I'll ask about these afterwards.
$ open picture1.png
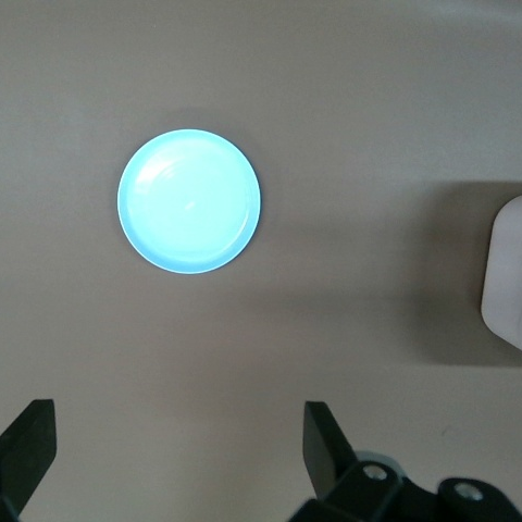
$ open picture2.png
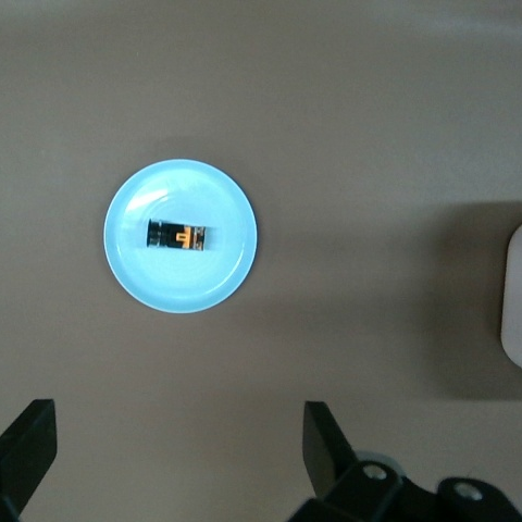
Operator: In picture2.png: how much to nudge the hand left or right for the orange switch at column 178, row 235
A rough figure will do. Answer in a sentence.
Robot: The side-to-side move that centers the gripper on the orange switch at column 178, row 235 is 21 millimeters left.
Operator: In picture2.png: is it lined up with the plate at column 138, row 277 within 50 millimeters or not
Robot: No.
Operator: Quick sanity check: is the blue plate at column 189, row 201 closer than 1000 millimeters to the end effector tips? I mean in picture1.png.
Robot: Yes.
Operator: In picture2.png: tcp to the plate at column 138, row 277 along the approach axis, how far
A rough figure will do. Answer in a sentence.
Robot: Depth-wise, along the approach, the plate at column 138, row 277 lies in front of the fingers by 369 millimeters.
